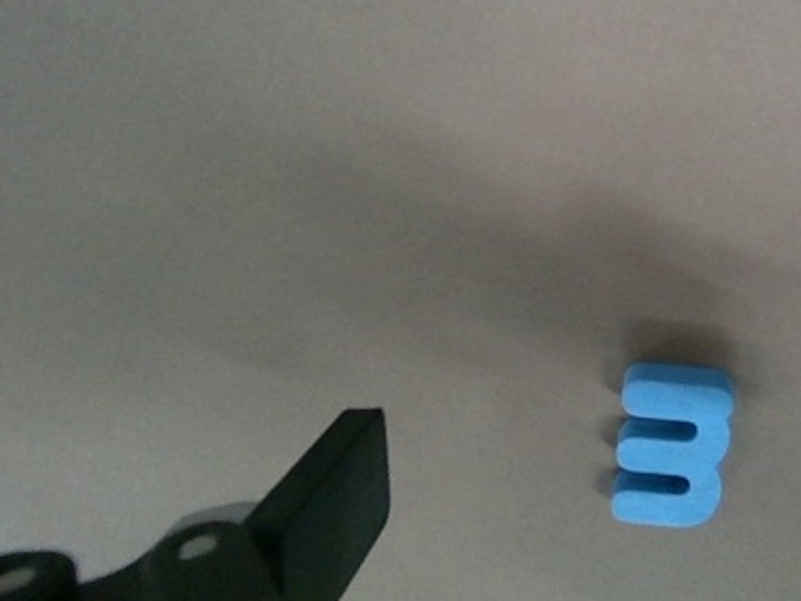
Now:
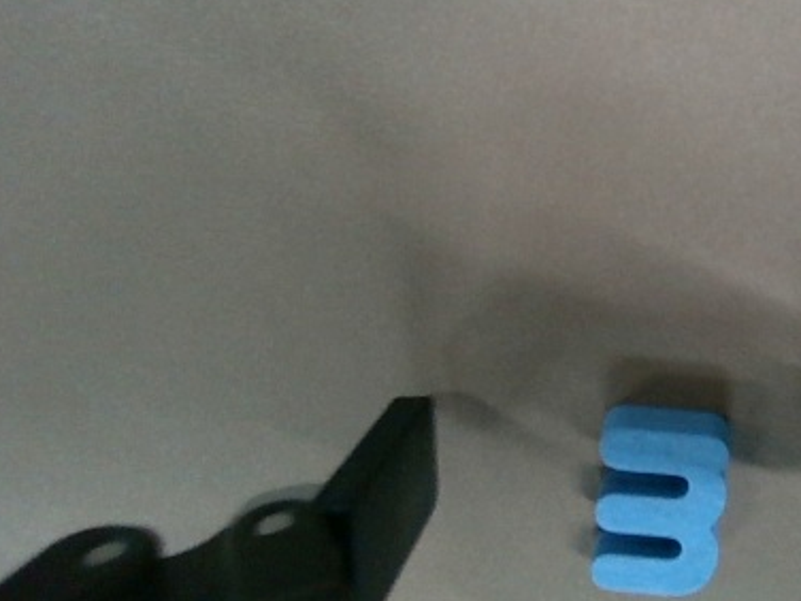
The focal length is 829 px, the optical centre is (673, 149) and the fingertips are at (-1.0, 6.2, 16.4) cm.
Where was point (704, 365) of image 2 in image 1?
[709, 325]
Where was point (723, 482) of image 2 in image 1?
[727, 428]
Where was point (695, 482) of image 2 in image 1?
[703, 427]
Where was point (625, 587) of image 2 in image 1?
[639, 519]
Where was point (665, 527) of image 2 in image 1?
[676, 466]
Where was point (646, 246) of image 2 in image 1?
[663, 225]
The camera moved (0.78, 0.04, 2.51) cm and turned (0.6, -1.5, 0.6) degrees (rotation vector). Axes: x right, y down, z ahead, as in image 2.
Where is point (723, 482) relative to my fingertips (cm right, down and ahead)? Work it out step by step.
In image 1: (727, 428)
Lens distortion: small
With the camera's turn undone = (727, 428) rotated by (-0.6, 1.5, -0.6) degrees = (752, 438)
Shift in y = 438 - 482 = -44 px
Pixels from centre = 438 - 149 = 289 px
Depth = (focal length * move down - pixels from centre * move ahead) / shift = (829 * 0.04 - 289 * 2.51) / (-44) = (33.16 - 725.39) / (-44) = -692.23 / (-44) = 15.7 cm
Right of the camera = (x - centre x) * depth / focal length = (723 - 673) * 15.7 / 829 = 0.9 cm
Down from the camera = (y - centre y) * depth / focal length = (482 - 149) * 15.7 / 829 = 6.3 cm
From the fingertips = (right, down, depth) - fingertips = (0.9, 6.3, 15.7) - (-1.0, 6.2, 16.4) = (1.9, 0.1, -0.7) cm
Is that point where the fingertips would close? yes
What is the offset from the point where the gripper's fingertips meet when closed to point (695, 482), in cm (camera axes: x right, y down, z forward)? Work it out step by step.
In image 1: (703, 427)
Lens distortion: small
With the camera's turn undone = (703, 427) rotated by (-0.6, 1.5, -0.6) degrees = (728, 437)
Shift in y = 437 - 482 = -45 px
Pixels from centre = 437 - 149 = 288 px
Depth = (focal length * move down - pixels from centre * move ahead) / shift = (829 * 0.04 - 288 * 2.51) / (-45) = (33.16 - 722.88) / (-45) = -689.72 / (-45) = 15.3 cm
Right of the camera = (x - centre x) * depth / focal length = (695 - 673) * 15.3 / 829 = 0.4 cm
Down from the camera = (y - centre y) * depth / focal length = (482 - 149) * 15.3 / 829 = 6.1 cm
From the fingertips = (right, down, depth) - fingertips = (0.4, 6.1, 15.3) - (-1.0, 6.2, 16.4) = (1.4, -0.1, -1.1) cm
Is that point where the fingertips would close? yes
